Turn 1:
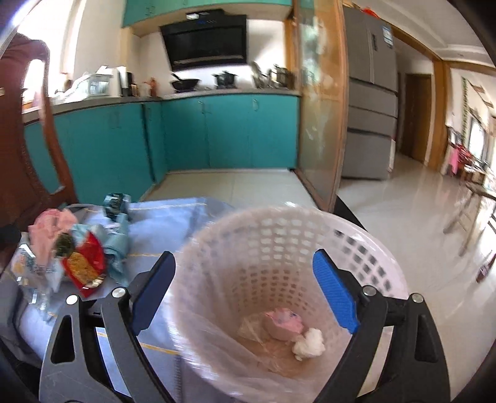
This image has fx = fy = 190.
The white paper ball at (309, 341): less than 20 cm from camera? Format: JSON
{"answer": false}
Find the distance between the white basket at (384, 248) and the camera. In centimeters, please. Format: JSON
{"answer_cm": 21.2}
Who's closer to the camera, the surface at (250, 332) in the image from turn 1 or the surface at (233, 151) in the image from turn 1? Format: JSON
{"answer": "surface at (250, 332) in the image from turn 1"}
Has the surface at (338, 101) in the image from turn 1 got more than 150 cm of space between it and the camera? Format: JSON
{"answer": false}
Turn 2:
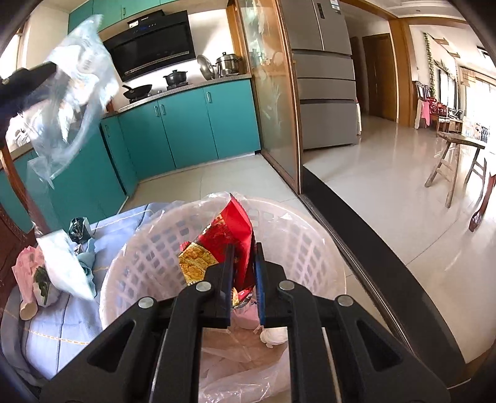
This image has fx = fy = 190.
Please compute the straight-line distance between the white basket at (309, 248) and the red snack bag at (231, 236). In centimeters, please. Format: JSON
{"answer_cm": 14.9}
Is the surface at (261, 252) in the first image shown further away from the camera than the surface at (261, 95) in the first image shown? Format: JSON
{"answer": false}
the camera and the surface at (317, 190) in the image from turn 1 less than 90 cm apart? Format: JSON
{"answer": false}
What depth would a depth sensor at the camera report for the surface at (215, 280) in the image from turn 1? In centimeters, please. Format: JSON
{"answer_cm": 26.3}
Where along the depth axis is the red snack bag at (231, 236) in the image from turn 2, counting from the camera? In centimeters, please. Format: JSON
{"answer_cm": 11.8}
